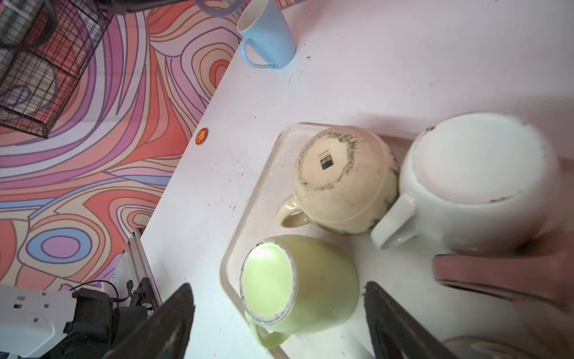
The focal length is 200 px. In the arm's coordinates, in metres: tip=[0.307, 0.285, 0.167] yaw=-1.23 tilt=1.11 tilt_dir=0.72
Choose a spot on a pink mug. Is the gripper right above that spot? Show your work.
Pink mug: pixel (497, 280)
Where the gripper would land: (363, 295)
Gap right in the picture ~ 0.089 m
Gap up in the picture ~ 0.005 m
Picture right, in the arm's axes = (cos(yaw), sin(yaw)) = (cos(-1.23), sin(-1.23)) = (0.334, -0.942)
Picture up, in the arm's axes = (-sin(yaw), cos(yaw)) = (0.942, 0.334)
Move = gap right * picture right + gap up * picture up = 0.089 * (0.334, -0.942) + 0.005 * (0.942, 0.334) = (0.034, -0.082) m
Goal = tip + move = (0.307, 0.285) + (0.034, -0.082) = (0.341, 0.203) m
Distance to move = sqrt(0.034**2 + (-0.082)**2) = 0.089 m
Lined up (within 0.02 m)? 0.089 >= 0.02, so no
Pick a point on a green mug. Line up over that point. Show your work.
Green mug: pixel (298, 283)
Where the gripper would land: (363, 295)
Gap right in the picture ~ -0.017 m
Gap up in the picture ~ 0.007 m
Picture right, in the arm's axes = (cos(yaw), sin(yaw)) = (cos(-1.23), sin(-1.23)) = (0.334, -0.942)
Picture up, in the arm's axes = (-sin(yaw), cos(yaw)) = (0.942, 0.334)
Move = gap right * picture right + gap up * picture up = -0.017 * (0.334, -0.942) + 0.007 * (0.942, 0.334) = (0.001, 0.018) m
Goal = tip + move = (0.307, 0.285) + (0.001, 0.018) = (0.308, 0.303) m
Distance to move = sqrt(0.001**2 + 0.018**2) = 0.018 m
Lined up to begin with (within 0.02 m)? 0.018 < 0.02, so yes
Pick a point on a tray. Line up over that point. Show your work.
Tray: pixel (270, 167)
Where the gripper would land: (363, 295)
Gap right in the picture ~ -0.114 m
Gap up in the picture ~ 0.183 m
Picture right, in the arm's axes = (cos(yaw), sin(yaw)) = (cos(-1.23), sin(-1.23)) = (0.334, -0.942)
Picture up, in the arm's axes = (-sin(yaw), cos(yaw)) = (0.942, 0.334)
Move = gap right * picture right + gap up * picture up = -0.114 * (0.334, -0.942) + 0.183 * (0.942, 0.334) = (0.134, 0.169) m
Goal = tip + move = (0.307, 0.285) + (0.134, 0.169) = (0.441, 0.454) m
Distance to move = sqrt(0.134**2 + 0.169**2) = 0.216 m
Lined up to begin with (within 0.02 m)? 0.216 >= 0.02, so no
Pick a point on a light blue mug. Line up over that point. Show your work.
Light blue mug: pixel (267, 40)
Where the gripper would land: (363, 295)
Gap right in the picture ~ -0.066 m
Gap up in the picture ~ 0.391 m
Picture right, in the arm's axes = (cos(yaw), sin(yaw)) = (cos(-1.23), sin(-1.23)) = (0.334, -0.942)
Picture up, in the arm's axes = (-sin(yaw), cos(yaw)) = (0.942, 0.334)
Move = gap right * picture right + gap up * picture up = -0.066 * (0.334, -0.942) + 0.391 * (0.942, 0.334) = (0.346, 0.193) m
Goal = tip + move = (0.307, 0.285) + (0.346, 0.193) = (0.653, 0.478) m
Distance to move = sqrt(0.346**2 + 0.193**2) = 0.396 m
Lined up to begin with (within 0.02 m)? 0.396 >= 0.02, so no
